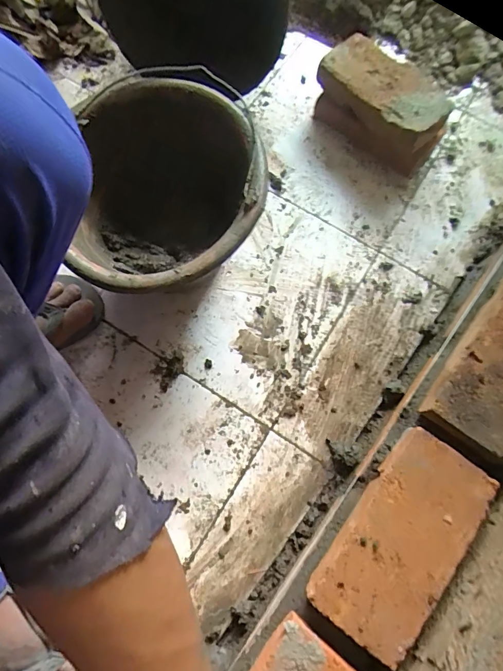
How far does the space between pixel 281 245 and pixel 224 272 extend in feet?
0.306

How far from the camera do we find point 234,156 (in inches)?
18.70

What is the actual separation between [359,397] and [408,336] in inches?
4.46

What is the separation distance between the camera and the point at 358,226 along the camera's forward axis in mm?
608

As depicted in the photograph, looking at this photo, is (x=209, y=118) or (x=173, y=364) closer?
(x=209, y=118)

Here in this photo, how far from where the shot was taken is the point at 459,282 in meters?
0.583

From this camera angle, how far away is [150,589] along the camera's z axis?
0.676 ft

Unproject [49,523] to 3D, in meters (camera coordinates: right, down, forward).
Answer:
(-0.088, 0.081, 0.175)

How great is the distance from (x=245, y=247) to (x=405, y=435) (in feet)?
1.103

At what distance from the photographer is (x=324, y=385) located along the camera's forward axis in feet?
1.758

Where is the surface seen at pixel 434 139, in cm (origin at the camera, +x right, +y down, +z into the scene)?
(27.0, -28.9, 59.5)

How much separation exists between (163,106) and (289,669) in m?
0.591

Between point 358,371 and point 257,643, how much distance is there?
327 mm

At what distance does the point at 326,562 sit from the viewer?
1.208 ft

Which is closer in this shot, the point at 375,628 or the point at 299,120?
the point at 375,628

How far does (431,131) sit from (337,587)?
0.592 m

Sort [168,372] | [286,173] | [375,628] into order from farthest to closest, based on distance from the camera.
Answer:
1. [286,173]
2. [168,372]
3. [375,628]

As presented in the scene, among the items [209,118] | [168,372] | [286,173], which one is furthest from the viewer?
[286,173]

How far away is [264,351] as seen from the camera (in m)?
0.551

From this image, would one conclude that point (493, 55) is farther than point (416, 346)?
Yes

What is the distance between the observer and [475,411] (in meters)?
0.399

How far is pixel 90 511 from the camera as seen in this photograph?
18.4 cm

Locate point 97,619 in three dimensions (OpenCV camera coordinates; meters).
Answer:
(-0.073, 0.135, 0.192)
